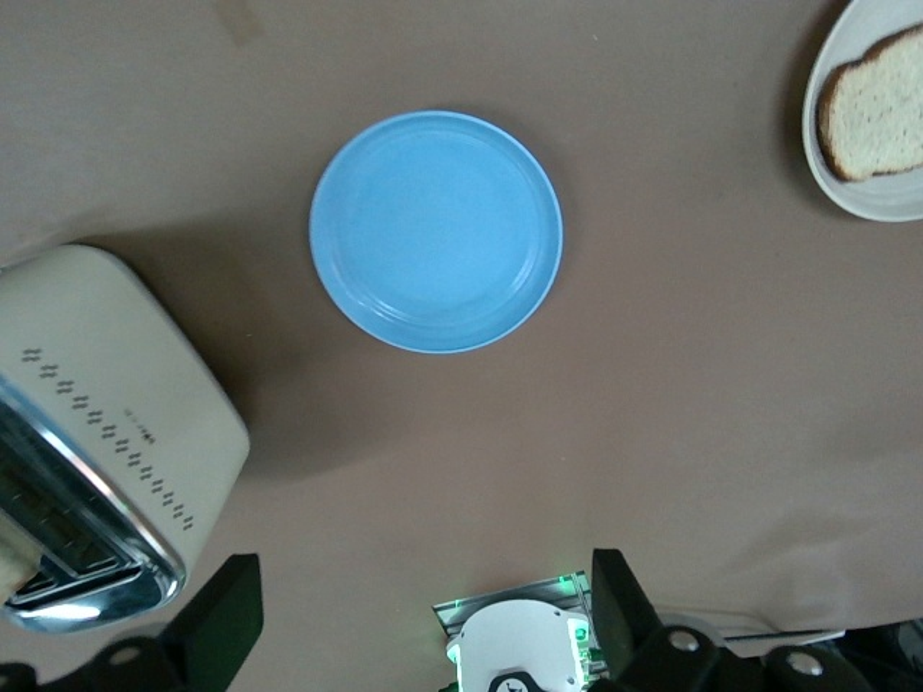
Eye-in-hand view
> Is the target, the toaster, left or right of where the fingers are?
Left.
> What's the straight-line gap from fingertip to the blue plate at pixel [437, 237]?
33.0 centimetres.
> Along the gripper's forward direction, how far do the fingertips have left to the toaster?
21.8 centimetres.
